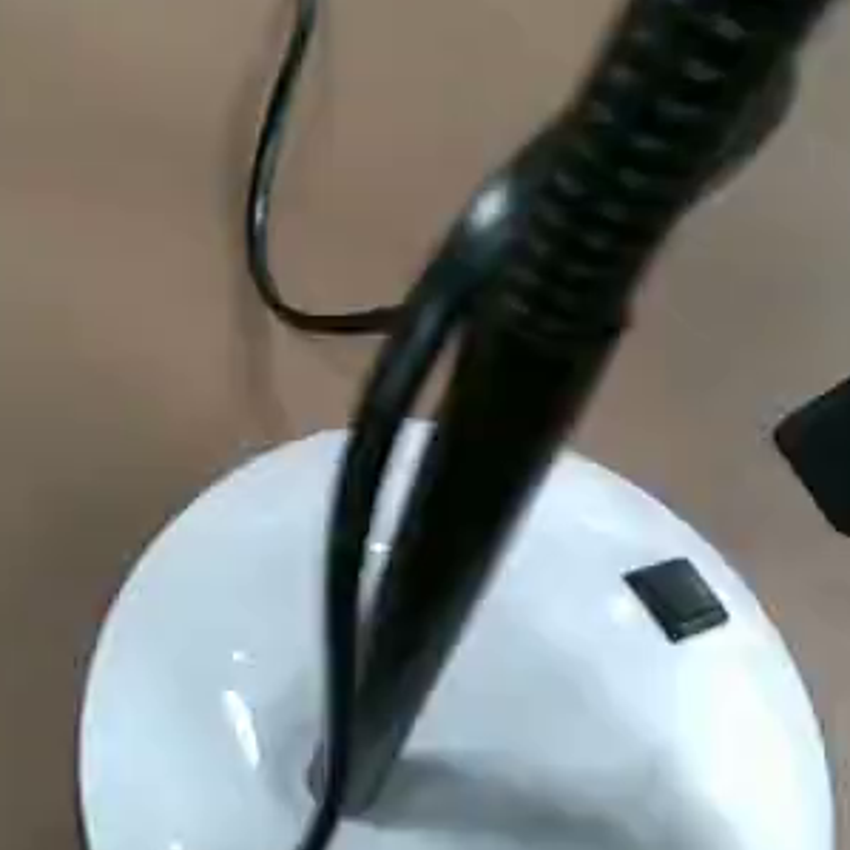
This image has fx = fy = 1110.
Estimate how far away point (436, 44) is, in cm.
32.1
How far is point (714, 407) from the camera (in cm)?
27.1
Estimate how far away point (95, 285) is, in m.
0.25
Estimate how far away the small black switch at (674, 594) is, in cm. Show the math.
Real size: about 1.7 cm
Opposite edges: (652, 564), (703, 632)
Apparent size = sqrt((703 - 652)^2 + (632 - 564)^2) = 85 px
Depth = focal length * real size / apparent size = 1110 * 1.7 / 85 = 22.2 cm
